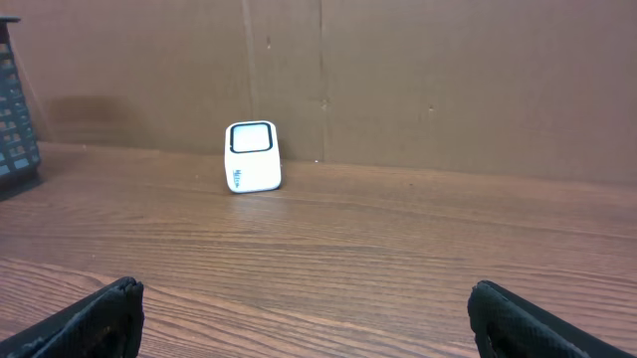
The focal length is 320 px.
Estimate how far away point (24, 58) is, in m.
0.756
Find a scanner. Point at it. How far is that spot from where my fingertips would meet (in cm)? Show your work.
Where the fingertips would meet: at (314, 296), depth ≈ 9.5 cm
Scanner: at (253, 156), depth ≈ 53.1 cm
Ahead = object depth - fingertip depth = 53.1 - 9.5 = 43.6 cm
Right of the fingertips ≈ -10.2 cm
Down from the fingertips ≈ -6.9 cm
Straight-line distance = sqrt(ahead^2 + right^2 + down^2) = sqrt(43.6^2 + (-10.2)^2 + (-6.9)^2) = 45.3 cm
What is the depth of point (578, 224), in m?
0.435
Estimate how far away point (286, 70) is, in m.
0.600
